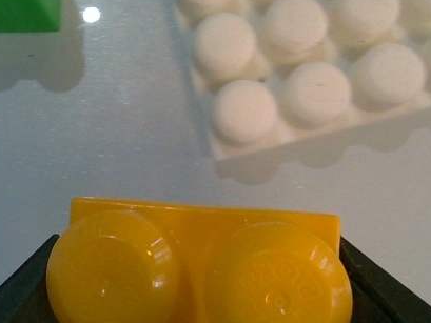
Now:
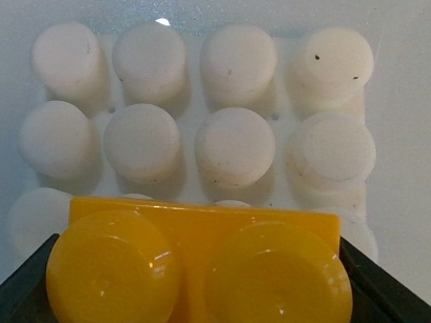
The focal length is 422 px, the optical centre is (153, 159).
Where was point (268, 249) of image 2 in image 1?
moved
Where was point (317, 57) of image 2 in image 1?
out of view
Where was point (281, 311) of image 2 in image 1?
moved
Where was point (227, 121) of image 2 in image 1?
out of view
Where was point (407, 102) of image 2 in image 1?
out of view
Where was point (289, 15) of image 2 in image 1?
out of view
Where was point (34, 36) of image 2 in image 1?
out of view
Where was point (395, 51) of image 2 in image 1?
out of view
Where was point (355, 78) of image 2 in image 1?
out of view
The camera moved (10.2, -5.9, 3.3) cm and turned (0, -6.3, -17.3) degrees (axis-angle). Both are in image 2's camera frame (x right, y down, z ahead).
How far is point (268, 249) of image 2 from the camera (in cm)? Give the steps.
Same point in image 1: it moved, so can't triangulate
Depth ~ 7.5 cm
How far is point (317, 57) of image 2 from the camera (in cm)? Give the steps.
Same point in image 1: out of view, so can't triangulate
Depth ~ 13.9 cm
